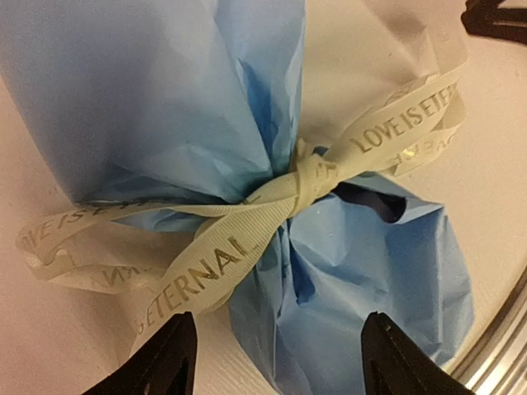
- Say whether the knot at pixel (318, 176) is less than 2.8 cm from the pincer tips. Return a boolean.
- False
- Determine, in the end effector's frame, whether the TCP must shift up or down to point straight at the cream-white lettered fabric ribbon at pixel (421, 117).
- It's up.
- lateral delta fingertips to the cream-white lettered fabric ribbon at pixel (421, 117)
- About 7 cm to the right, I think.
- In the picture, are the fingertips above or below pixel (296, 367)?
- The fingertips appear above pixel (296, 367) in the picture.
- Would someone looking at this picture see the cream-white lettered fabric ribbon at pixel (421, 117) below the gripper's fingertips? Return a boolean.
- False.
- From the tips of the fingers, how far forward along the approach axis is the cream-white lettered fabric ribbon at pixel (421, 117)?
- About 8 cm, forward only.
